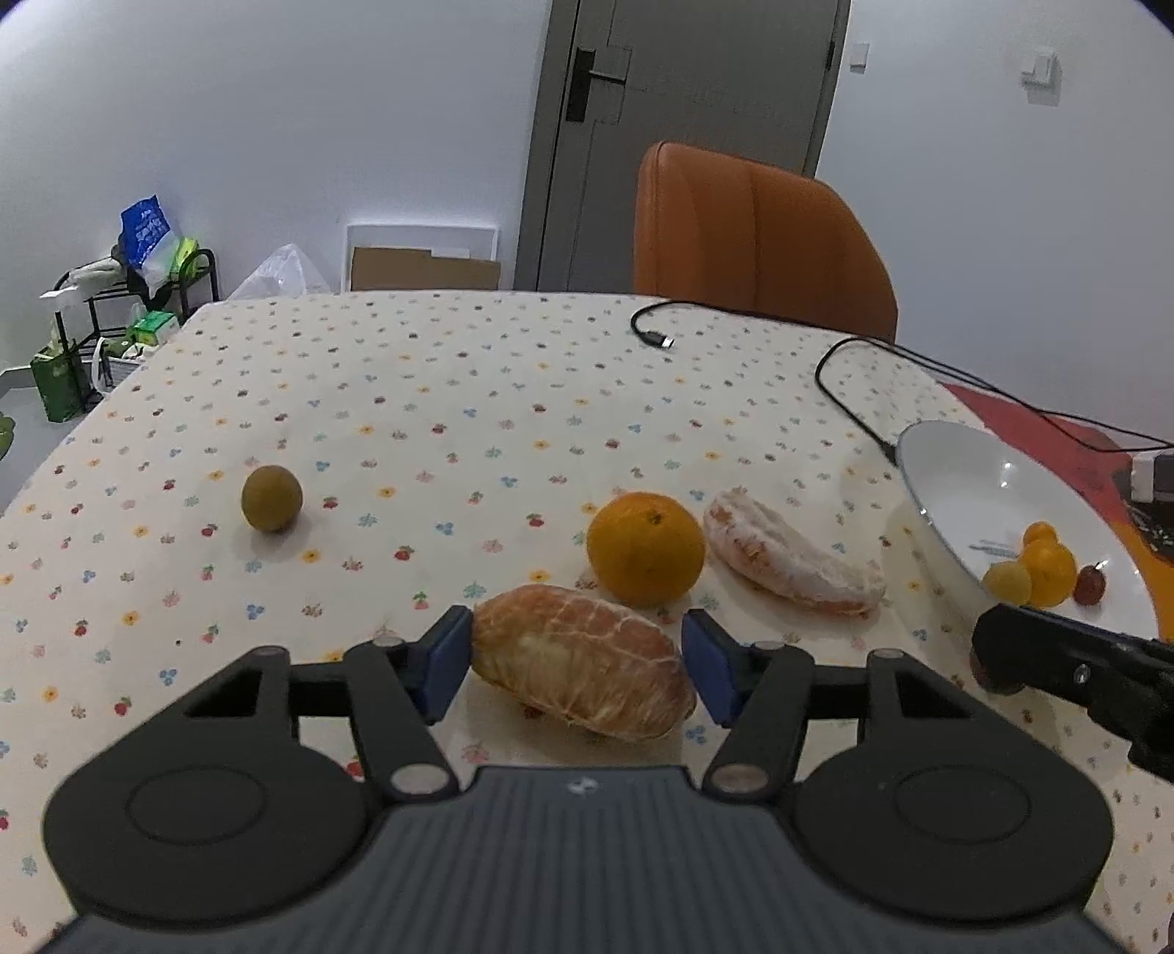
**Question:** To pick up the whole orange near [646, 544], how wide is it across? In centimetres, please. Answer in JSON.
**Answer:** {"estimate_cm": 4.0}

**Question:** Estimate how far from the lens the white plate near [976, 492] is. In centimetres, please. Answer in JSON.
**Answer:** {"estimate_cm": 28.2}

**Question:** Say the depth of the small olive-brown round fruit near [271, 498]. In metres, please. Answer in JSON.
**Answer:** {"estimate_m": 0.189}

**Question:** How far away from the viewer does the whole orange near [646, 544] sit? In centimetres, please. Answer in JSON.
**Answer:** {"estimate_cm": 18.3}

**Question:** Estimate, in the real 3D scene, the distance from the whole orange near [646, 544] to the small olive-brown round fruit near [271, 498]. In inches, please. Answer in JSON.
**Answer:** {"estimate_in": 5.6}

